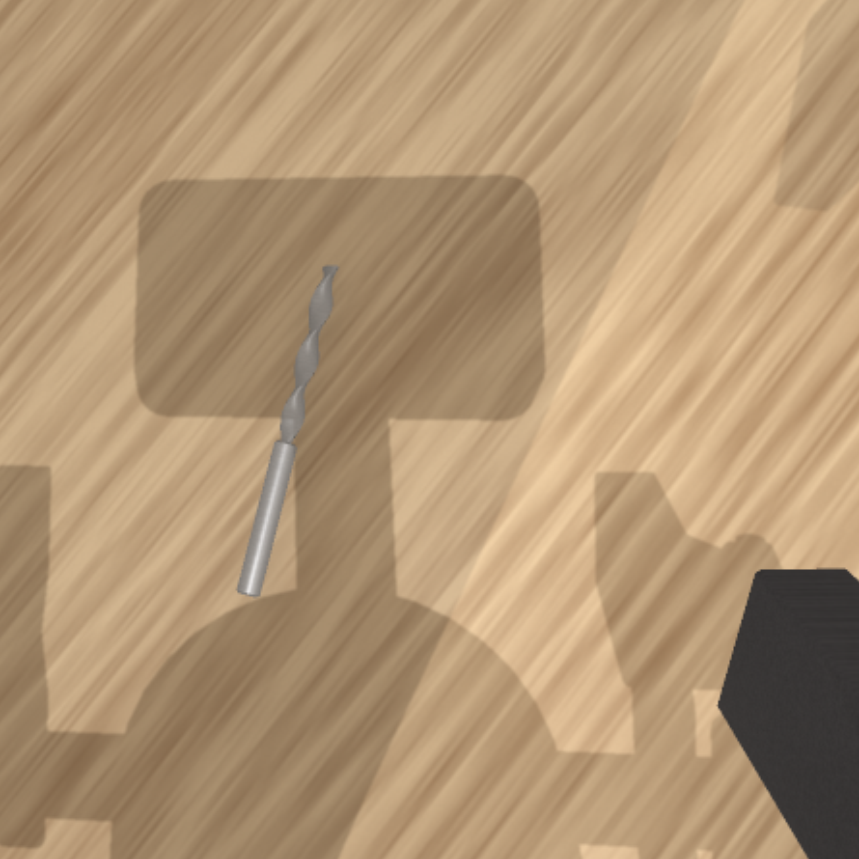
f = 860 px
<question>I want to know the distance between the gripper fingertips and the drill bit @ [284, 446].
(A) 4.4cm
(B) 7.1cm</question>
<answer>B</answer>
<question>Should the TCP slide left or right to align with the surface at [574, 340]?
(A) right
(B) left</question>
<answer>A</answer>
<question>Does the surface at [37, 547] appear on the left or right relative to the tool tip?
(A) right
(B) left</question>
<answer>B</answer>
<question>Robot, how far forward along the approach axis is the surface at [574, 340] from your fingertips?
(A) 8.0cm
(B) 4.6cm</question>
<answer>A</answer>
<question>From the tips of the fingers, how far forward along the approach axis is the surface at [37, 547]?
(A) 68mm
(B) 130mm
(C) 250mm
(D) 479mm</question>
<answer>A</answer>
